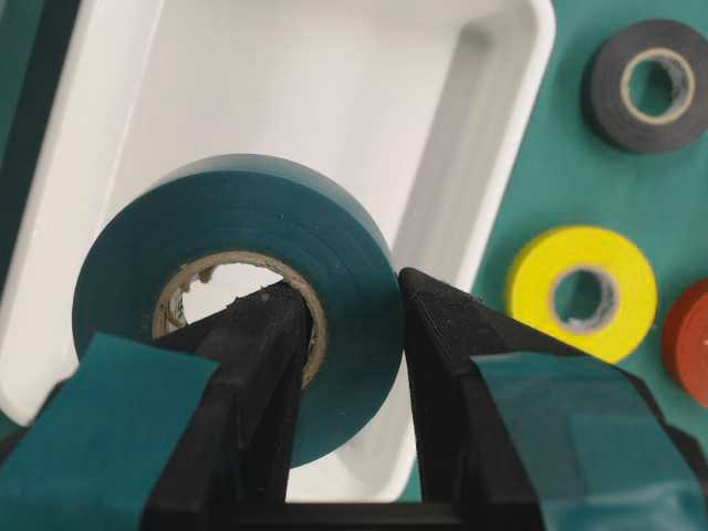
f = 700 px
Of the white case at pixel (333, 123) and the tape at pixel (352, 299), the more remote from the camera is the white case.
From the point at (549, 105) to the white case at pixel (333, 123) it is 11.6 cm.
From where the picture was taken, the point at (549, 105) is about 37.8 cm away.
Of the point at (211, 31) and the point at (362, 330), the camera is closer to the point at (362, 330).
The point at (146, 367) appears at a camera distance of 8.6 cm.
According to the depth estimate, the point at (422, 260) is 39.0 cm from the camera.
